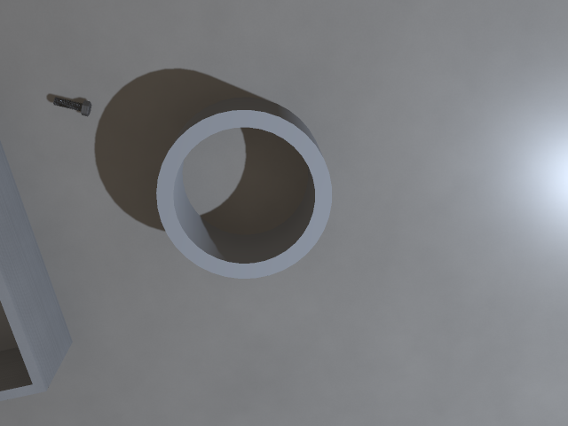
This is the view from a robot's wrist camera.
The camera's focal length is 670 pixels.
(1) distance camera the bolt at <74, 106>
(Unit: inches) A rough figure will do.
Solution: 15 inches.
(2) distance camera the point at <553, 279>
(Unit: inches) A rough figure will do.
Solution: 17 inches.
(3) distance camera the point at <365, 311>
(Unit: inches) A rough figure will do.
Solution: 17 inches.
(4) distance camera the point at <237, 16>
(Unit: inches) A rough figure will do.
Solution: 15 inches.
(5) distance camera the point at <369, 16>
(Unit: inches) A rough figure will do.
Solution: 15 inches.
